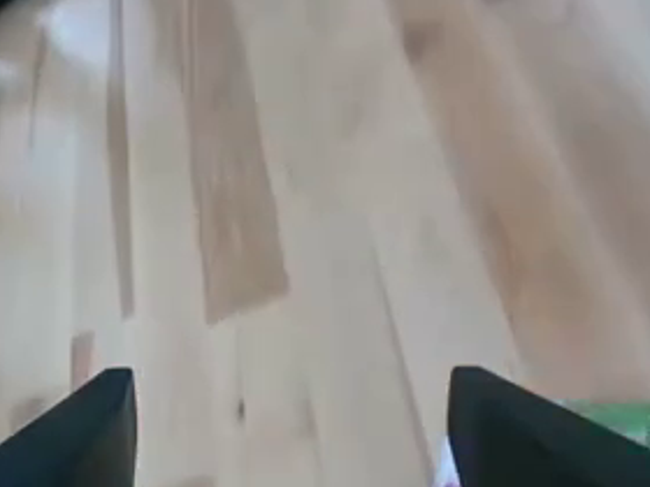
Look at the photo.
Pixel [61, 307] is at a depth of 41.2 centimeters.
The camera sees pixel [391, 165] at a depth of 36.2 centimeters.
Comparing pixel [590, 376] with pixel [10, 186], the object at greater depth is pixel [10, 186].
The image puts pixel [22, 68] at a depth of 56.3 centimeters.
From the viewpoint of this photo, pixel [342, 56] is 41.5 centimeters away.
